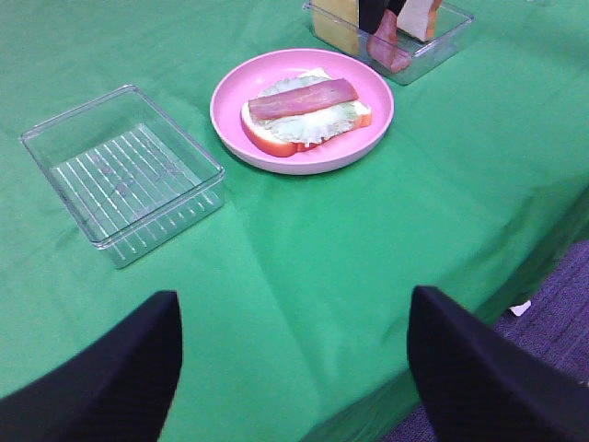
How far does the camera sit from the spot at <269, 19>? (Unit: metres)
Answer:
~0.706 m
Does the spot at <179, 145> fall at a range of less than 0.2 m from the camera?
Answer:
no
